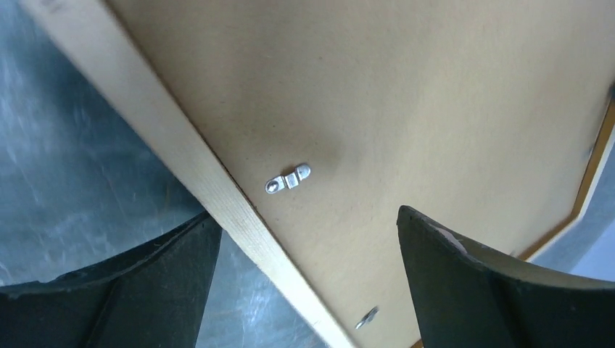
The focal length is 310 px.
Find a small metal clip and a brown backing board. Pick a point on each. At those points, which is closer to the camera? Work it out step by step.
Small metal clip: at (283, 181), depth: about 15.1 cm
Brown backing board: at (432, 98), depth: about 17.4 cm
Compare the depths: 15.1 < 17.4
Answer: small metal clip
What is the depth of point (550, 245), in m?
0.428
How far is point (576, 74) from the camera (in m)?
0.240
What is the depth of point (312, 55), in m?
0.127
